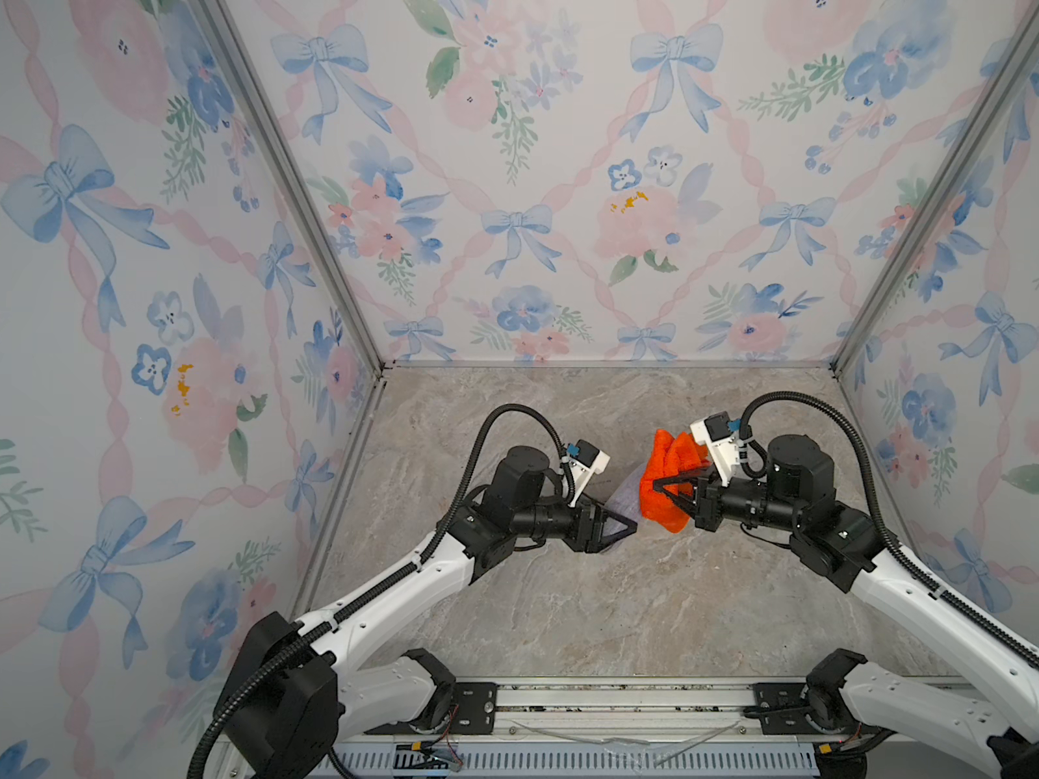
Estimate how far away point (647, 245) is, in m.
1.031
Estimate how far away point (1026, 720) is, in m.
0.414
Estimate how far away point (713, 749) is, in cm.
73.0
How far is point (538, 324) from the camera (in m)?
1.181
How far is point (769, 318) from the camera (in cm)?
117.0
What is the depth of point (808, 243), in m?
1.015
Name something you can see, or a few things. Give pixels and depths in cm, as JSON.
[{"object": "aluminium base rail", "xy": [565, 727], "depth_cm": 74.7}]
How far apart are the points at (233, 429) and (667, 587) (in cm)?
76.7
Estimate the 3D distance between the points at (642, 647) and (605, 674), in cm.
7.7
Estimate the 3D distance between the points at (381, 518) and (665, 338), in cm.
77.0
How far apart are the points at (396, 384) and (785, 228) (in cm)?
95.4
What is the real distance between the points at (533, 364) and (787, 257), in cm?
64.2
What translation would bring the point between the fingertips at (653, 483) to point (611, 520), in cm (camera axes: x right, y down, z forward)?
-5.7, 6.5, 5.9
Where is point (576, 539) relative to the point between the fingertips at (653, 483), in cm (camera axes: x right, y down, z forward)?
-11.1, 7.0, -4.2
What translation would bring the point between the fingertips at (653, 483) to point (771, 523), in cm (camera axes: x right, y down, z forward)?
13.5, 3.7, -8.9
